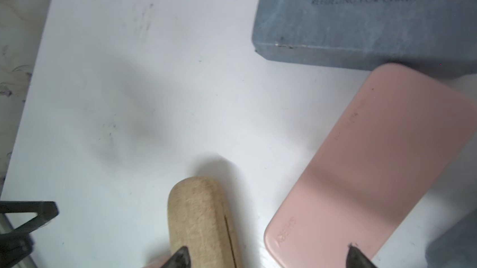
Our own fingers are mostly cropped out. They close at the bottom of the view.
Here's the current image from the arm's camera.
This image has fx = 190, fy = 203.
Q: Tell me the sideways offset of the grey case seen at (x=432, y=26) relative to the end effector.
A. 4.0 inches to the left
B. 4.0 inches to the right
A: B. 4.0 inches to the right
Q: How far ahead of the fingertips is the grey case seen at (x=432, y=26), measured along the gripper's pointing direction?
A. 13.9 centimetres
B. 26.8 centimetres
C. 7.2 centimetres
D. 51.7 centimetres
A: C. 7.2 centimetres
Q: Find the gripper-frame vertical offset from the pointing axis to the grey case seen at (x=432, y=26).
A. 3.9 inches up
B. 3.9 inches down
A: A. 3.9 inches up
